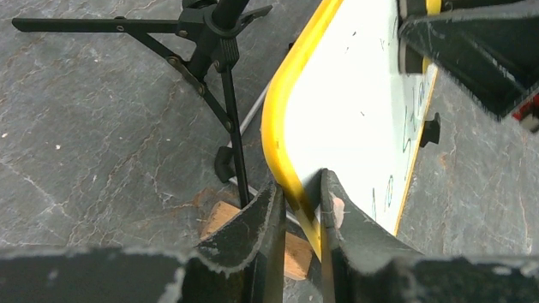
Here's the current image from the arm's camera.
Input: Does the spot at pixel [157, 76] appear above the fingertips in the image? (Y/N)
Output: Y.
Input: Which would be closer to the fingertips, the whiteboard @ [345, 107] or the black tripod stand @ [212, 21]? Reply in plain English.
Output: The whiteboard is the nearer one.
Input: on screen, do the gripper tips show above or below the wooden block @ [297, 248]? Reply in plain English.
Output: The gripper tips appear above the wooden block @ [297, 248] in the shot.
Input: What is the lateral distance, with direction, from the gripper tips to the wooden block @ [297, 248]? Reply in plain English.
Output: For the wooden block @ [297, 248]: 0.5 centimetres to the left.
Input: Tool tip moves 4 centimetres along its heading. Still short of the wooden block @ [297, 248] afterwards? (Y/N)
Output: N
